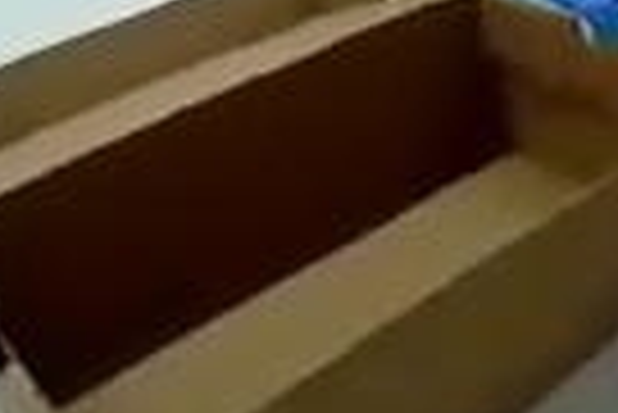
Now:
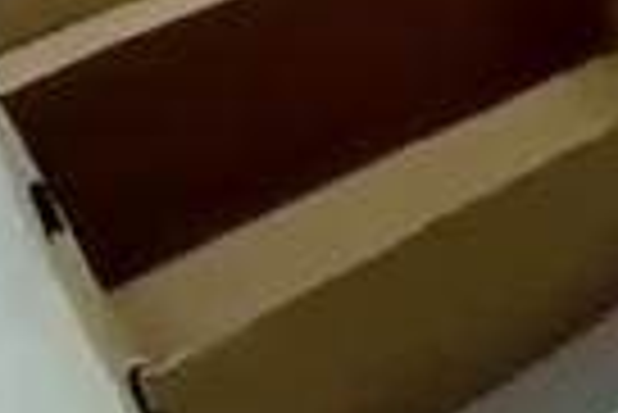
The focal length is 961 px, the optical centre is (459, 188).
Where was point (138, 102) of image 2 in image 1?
[69, 229]
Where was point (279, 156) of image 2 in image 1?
[204, 274]
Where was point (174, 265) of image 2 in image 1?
[112, 386]
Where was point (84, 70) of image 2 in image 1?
[13, 200]
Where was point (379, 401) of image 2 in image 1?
out of view
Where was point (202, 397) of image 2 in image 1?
out of view
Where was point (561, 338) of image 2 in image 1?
out of view
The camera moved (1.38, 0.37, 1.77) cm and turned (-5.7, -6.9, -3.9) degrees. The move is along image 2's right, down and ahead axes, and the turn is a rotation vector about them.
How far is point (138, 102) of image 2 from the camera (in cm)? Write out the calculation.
In image 1: (69, 229)
Lens distortion: too large to triangulate
Depth by eye: about 34.9 cm
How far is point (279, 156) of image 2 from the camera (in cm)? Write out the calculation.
In image 1: (204, 274)
Lens distortion: too large to triangulate
Depth by eye: about 39.6 cm
